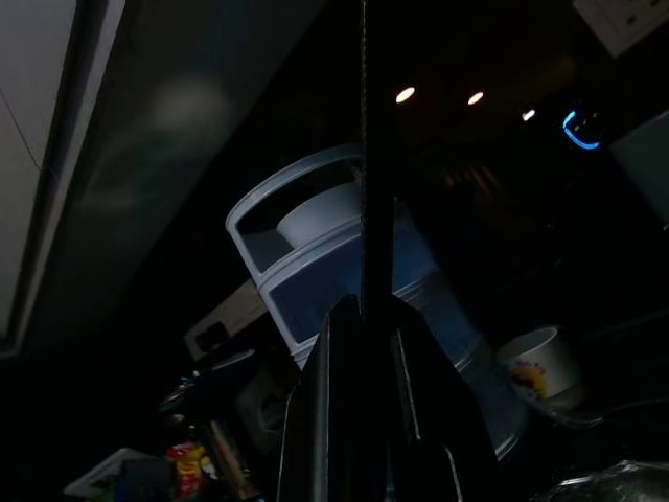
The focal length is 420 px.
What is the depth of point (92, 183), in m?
0.670
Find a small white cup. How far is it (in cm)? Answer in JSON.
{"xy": [545, 375], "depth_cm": 47.8}
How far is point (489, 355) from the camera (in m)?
0.513
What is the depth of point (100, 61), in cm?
45.1
